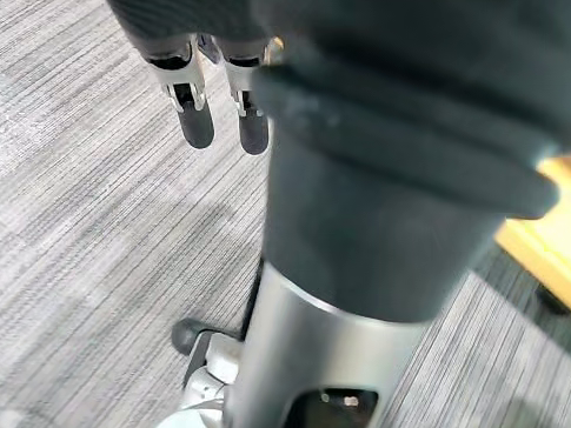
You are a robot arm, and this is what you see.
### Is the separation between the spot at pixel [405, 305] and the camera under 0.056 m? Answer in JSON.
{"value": false}

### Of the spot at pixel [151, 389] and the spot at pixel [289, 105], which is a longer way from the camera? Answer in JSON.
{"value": "spot at pixel [151, 389]"}

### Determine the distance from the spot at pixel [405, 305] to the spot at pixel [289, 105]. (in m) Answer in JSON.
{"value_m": 0.056}

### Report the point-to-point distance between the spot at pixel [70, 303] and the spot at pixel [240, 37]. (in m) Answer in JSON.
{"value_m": 0.562}

